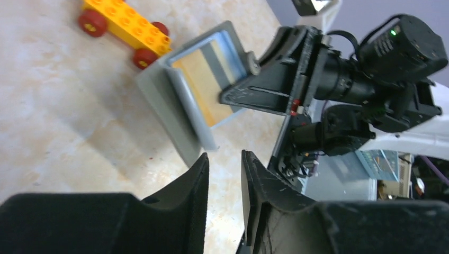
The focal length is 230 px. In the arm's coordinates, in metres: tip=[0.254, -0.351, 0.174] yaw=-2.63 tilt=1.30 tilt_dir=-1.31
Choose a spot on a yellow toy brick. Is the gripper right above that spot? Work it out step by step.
Yellow toy brick: pixel (108, 15)
Where the gripper would land: (135, 176)
Error right in the image ≈ -0.066 m
Error up in the image ≈ 0.162 m
Image right, in the arm's axes = (cos(yaw), sin(yaw)) = (cos(-2.63), sin(-2.63)) = (-0.872, -0.490)
Image up, in the arm's axes = (-sin(yaw), cos(yaw)) = (0.490, -0.872)
Move = error right × image right + error up × image up = -0.066 × (-0.872, -0.490) + 0.162 × (0.490, -0.872) = (0.137, -0.109) m
Target = tip + move = (0.254, -0.351) + (0.137, -0.109) = (0.391, -0.460) m
Distance to move = √(0.137² + (-0.109)²) = 0.175 m
Lined up (within 0.02 m)? 0.175 ≥ 0.02, so no
